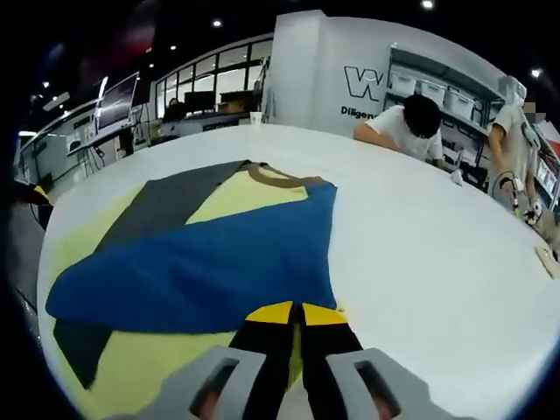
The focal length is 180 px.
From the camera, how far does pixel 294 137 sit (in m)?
0.68

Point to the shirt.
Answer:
(149, 367)

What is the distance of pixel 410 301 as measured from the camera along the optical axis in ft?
0.42

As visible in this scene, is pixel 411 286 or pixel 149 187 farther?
pixel 149 187

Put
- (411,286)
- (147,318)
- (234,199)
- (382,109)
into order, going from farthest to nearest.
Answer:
(382,109)
(234,199)
(411,286)
(147,318)

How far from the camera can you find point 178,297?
0.385ft

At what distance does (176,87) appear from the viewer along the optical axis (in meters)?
3.61

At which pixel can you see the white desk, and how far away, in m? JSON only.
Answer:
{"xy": [420, 255], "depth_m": 0.180}

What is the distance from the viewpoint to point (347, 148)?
0.61 metres

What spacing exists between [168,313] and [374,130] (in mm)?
1012

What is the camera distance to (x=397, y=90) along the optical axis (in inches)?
52.44

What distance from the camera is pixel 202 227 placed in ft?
0.62

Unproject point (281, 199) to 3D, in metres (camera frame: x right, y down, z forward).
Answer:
(-0.011, -0.024, 0.249)

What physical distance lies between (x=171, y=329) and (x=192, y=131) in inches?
95.85

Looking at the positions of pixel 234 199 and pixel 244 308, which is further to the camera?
pixel 234 199

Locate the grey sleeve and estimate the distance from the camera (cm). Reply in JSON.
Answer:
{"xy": [162, 206], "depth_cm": 21.5}

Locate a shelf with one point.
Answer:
(444, 72)

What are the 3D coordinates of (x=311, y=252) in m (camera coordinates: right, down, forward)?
(0.021, 0.032, 0.168)

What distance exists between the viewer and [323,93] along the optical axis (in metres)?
2.12

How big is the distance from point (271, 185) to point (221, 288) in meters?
0.18

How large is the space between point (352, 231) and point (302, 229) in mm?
62
